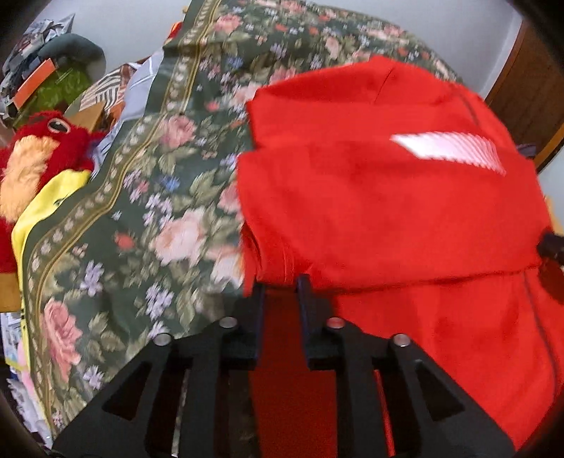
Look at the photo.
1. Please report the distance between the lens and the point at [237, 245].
16 cm
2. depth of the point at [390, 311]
11 cm
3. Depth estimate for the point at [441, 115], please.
16 cm
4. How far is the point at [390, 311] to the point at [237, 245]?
12 cm
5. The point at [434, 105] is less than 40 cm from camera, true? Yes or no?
yes
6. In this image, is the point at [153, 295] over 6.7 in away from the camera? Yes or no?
no
